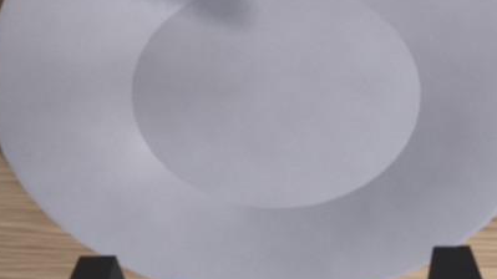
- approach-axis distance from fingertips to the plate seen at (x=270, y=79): 60 mm.
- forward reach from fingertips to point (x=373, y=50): 61 mm.
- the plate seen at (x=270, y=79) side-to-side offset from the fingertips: 3 mm left.
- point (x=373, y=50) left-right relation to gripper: Right.
